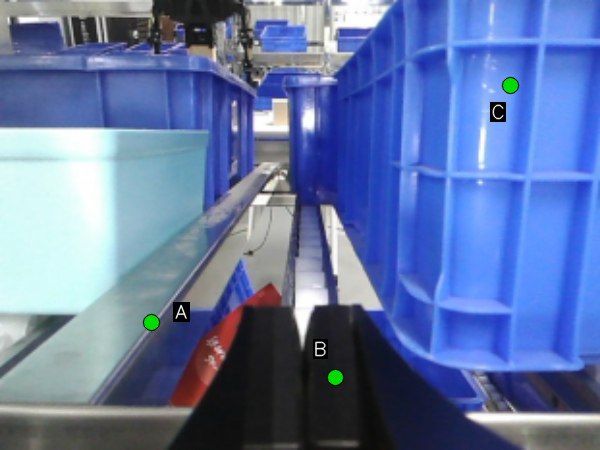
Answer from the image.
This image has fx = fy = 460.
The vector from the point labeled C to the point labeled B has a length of 152 mm.
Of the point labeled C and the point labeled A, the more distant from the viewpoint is the point labeled A.
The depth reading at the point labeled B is 84 mm.
